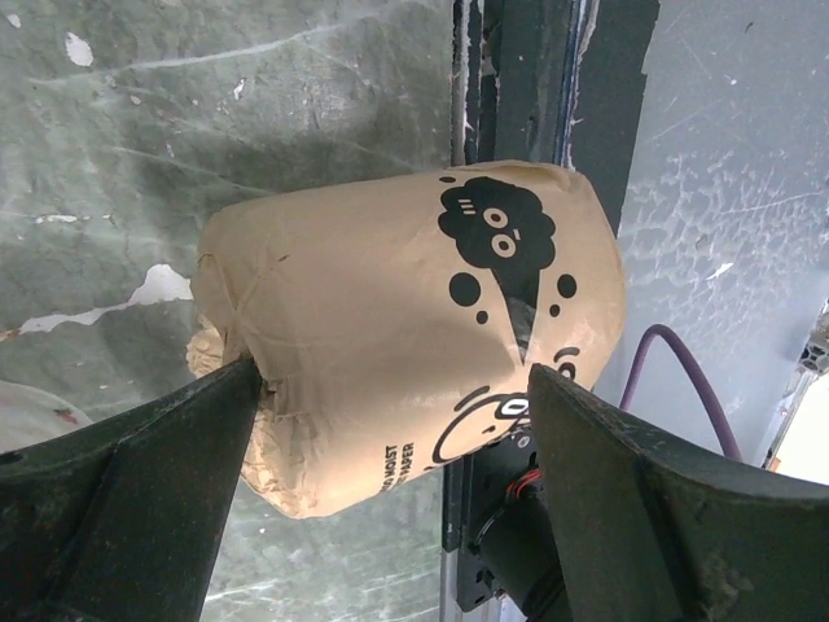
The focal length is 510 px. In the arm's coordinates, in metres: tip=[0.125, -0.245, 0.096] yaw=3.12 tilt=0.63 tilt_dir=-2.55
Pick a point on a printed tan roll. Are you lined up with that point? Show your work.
Printed tan roll: at (393, 305)
Spot straight below the gripper: (417, 378)
Offset right in the picture ≈ -0.007 m
Offset up in the picture ≈ 0.026 m
Picture right, in the arm's axes = (cos(yaw), sin(yaw)) = (cos(3.12), sin(3.12)) = (-1.000, 0.022)
Picture up, in the arm's axes = (-sin(yaw), cos(yaw)) = (-0.022, -1.000)
Move = offset right × picture right + offset up × picture up = -0.007 × (-1.000, 0.022) + 0.026 × (-0.022, -1.000) = (0.006, -0.026) m
New position = tip + move = (0.125, -0.245) + (0.006, -0.026) = (0.131, -0.271) m
Length of the move = √(0.006² + (-0.026)²) = 0.027 m
Lined up (within 0.02 m)? 0.027 ≥ 0.02, so no
